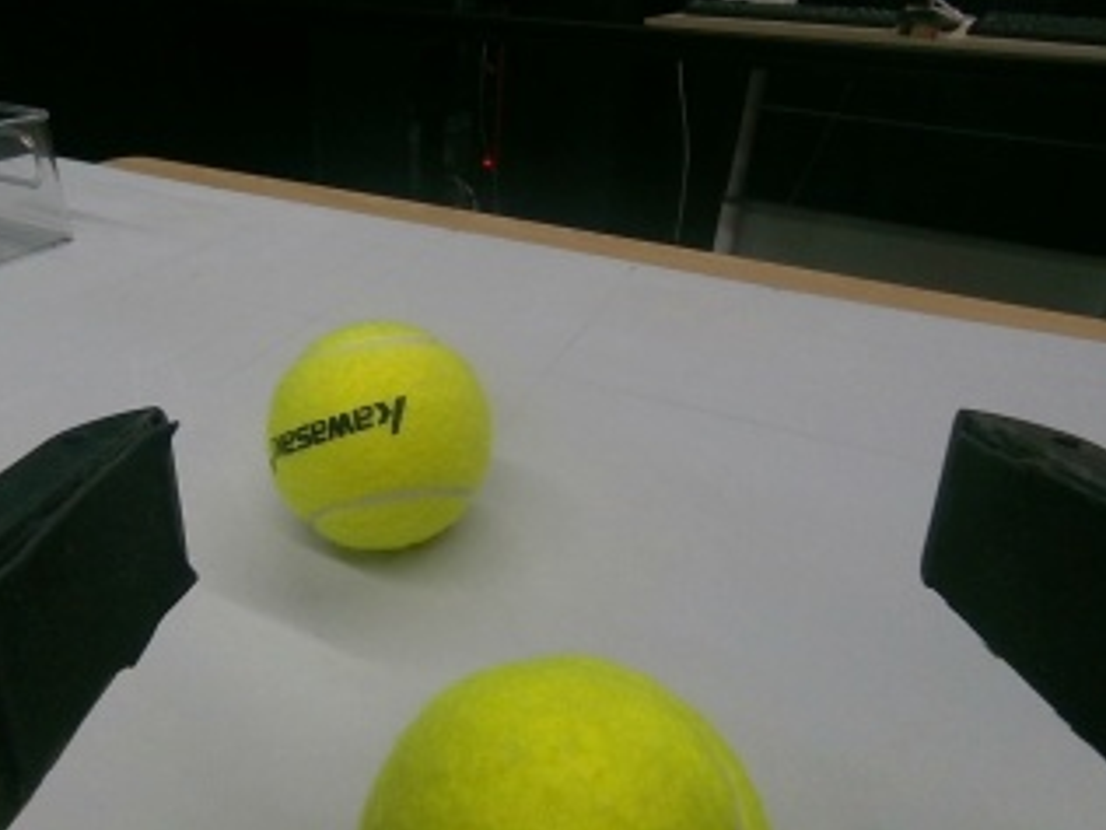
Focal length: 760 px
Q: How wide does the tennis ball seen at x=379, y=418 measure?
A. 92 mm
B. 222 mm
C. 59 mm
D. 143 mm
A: C
